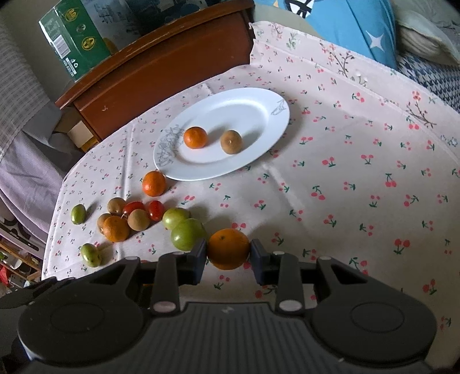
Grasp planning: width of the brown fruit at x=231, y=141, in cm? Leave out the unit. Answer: 2.5
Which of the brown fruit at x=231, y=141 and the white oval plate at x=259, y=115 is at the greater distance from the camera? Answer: white oval plate
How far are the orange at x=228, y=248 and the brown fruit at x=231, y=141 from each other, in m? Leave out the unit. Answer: 0.144
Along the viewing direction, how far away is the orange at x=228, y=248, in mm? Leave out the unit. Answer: 128
